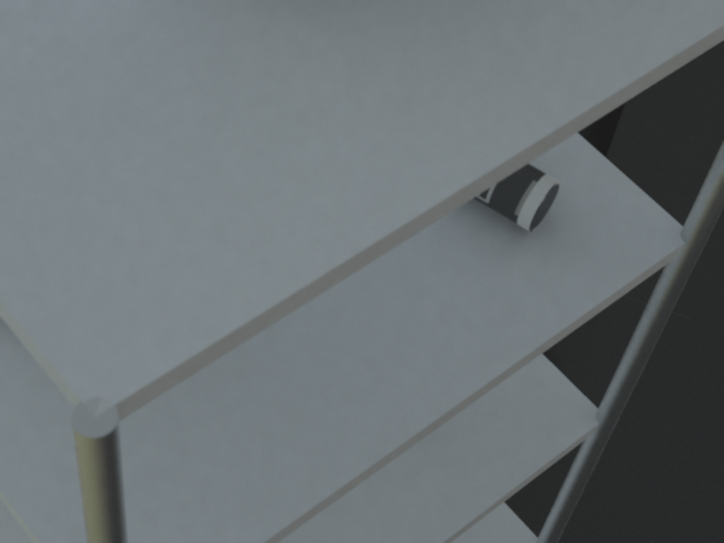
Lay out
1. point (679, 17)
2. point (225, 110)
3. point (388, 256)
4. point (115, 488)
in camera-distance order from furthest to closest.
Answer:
point (388, 256) > point (679, 17) > point (225, 110) > point (115, 488)

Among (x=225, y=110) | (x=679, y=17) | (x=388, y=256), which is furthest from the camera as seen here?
(x=388, y=256)

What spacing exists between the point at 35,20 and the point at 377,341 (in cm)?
21.2

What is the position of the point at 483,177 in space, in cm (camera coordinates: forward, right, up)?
(45.1, 3.8, 2.9)

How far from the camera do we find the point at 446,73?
473 mm

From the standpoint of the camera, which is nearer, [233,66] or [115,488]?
[115,488]

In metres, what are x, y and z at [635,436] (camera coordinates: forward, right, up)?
(1.194, 0.226, -0.137)

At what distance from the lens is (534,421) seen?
790mm

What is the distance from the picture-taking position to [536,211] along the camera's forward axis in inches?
24.94

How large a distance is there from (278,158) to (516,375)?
0.39m

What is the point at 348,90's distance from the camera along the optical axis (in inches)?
18.27

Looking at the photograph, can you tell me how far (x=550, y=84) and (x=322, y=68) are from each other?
0.07 meters

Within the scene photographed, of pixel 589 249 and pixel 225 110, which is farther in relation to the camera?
pixel 589 249

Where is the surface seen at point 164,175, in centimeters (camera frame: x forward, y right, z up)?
(43.6, -6.0, 2.9)

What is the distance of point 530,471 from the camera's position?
2.532 feet

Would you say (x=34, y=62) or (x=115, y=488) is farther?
(x=34, y=62)

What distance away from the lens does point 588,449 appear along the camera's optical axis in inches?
32.14

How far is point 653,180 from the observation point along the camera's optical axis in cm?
135.8

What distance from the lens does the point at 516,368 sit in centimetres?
61.6

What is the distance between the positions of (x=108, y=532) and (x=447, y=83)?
178mm

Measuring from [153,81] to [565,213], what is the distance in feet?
0.85

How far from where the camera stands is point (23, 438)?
1.860 feet

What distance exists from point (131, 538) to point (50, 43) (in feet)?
0.64
